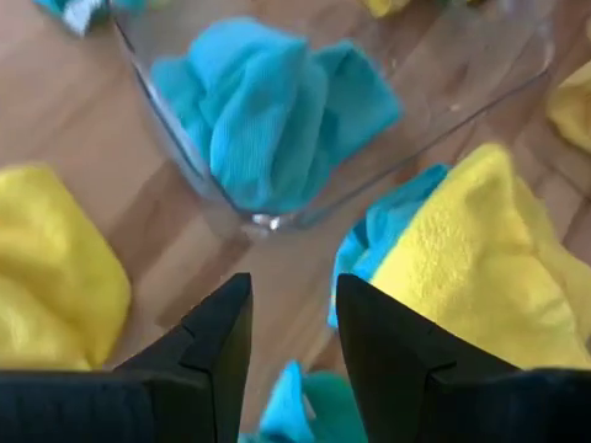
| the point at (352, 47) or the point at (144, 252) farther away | The point at (352, 47). |
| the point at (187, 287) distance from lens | 27.0 cm. |
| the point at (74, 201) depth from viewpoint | 24.7 cm. |
